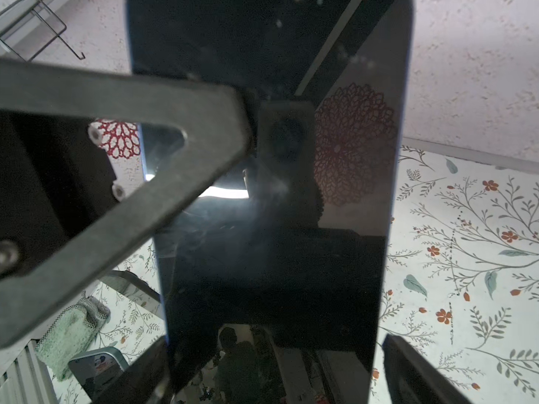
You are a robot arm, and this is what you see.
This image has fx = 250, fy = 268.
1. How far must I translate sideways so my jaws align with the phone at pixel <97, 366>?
The left/right displacement of the phone at pixel <97, 366> relative to the tool tip is 19.8 centimetres left.
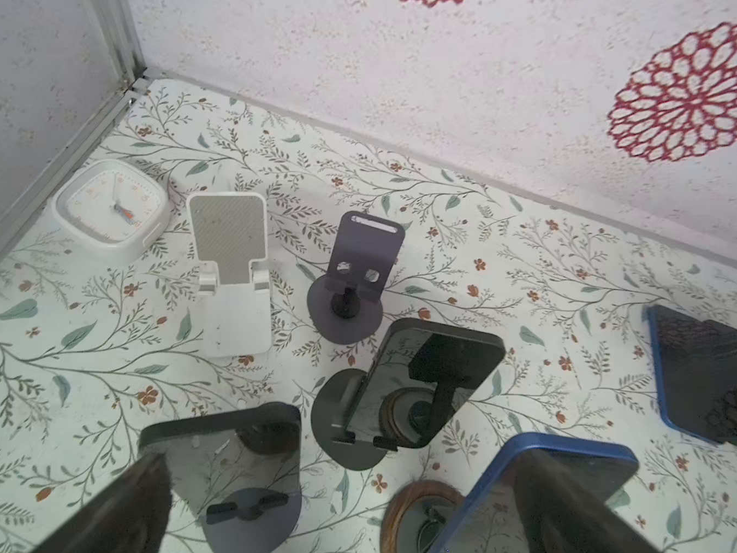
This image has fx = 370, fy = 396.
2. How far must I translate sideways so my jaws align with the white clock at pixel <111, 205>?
The left/right displacement of the white clock at pixel <111, 205> relative to the tool tip is 25.2 centimetres left.
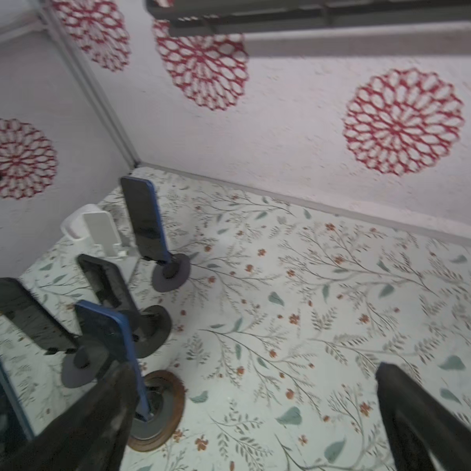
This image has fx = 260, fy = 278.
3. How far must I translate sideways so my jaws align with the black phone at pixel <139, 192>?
The left/right displacement of the black phone at pixel <139, 192> relative to the tool tip is 19.5 centimetres left.
